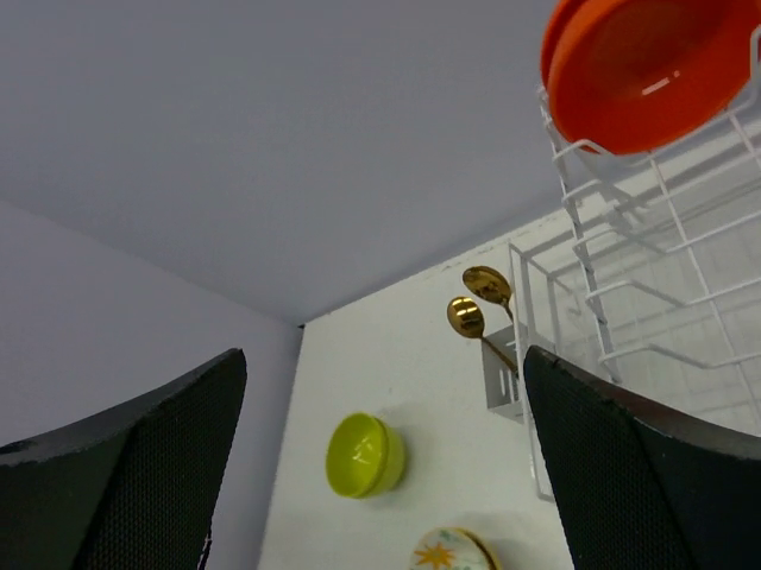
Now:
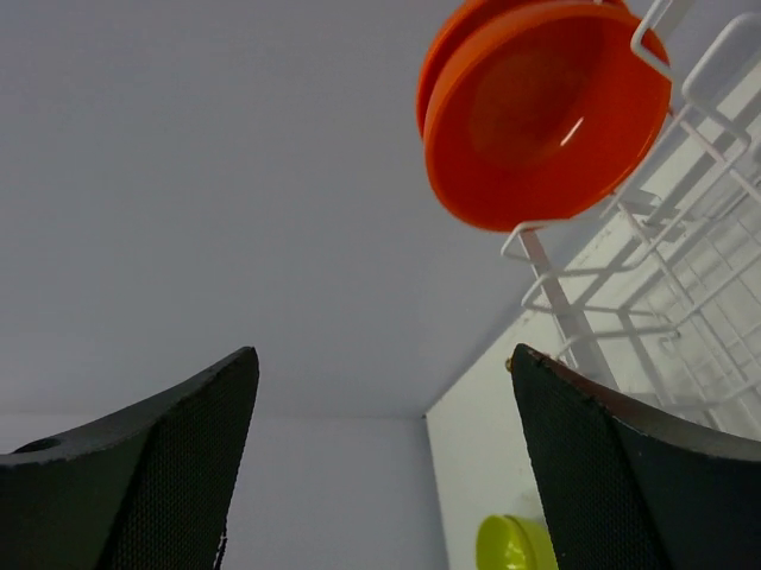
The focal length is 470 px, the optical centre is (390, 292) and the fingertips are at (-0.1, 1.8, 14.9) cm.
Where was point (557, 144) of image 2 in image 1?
[639, 91]
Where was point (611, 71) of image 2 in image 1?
[715, 47]
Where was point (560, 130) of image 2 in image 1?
[648, 79]
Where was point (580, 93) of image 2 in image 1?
[681, 56]
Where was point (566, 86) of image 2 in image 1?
[675, 44]
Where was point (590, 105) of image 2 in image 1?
[682, 70]
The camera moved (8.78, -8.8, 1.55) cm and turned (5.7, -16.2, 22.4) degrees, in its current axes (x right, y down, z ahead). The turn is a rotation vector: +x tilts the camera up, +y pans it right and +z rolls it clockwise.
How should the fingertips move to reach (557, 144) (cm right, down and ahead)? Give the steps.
Same point in image 1: (639, 91)
Lens distortion: small
Without the rotation = (639, 91) rotated by (-5.7, 16.2, -22.4) degrees = (711, -4)
Shift in x = 711 - 557 = 154 px
Pixels from centre = 711 - 390 = 321 px
Depth = (focal length · move right - pixels from centre · move ahead) / shift = (470 · 8.78 - 321 · 1.55) / 154 = (4126.6 - 497.55) / 154 = 3629.05 / 154 = 23.6 cm
Right of the camera = (x - centre x) · depth / focal length = (557 - 390) · 23.6 / 470 = 8.4 cm
Down from the camera = (y - centre y) · depth / focal length = (144 - 292) · 23.6 / 470 = -7.4 cm
From the fingertips = (right, down, depth) - fingertips = (8.4, -7.4, 23.6) - (-0.1, 1.8, 14.9) = (8.5, -9.2, 8.7) cm
Would closing now pinch that exact spot? no
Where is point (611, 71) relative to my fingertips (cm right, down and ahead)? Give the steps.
Same point in image 1: (715, 47)
Lens distortion: small
Without the rotation = (715, 47) rotated by (-5.7, 16.2, -22.4) degrees = (781, -95)
Shift in x = 781 - 611 = 170 px
Pixels from centre = 781 - 390 = 391 px
Depth = (focal length · move right - pixels from centre · move ahead) / shift = (470 · 8.78 - 391 · 1.55) / 170 = (4126.6 - 606.05) / 170 = 3520.55 / 170 = 20.7 cm
Right of the camera ≈ 9.9 cm
Down from the camera ≈ -9.9 cm
From the fingertips = (right, down, depth) - fingertips = (9.9, -9.9, 20.7) - (-0.1, 1.8, 14.9) = (10.0, -11.7, 5.8) cm
Would closing now pinch that exact spot? no
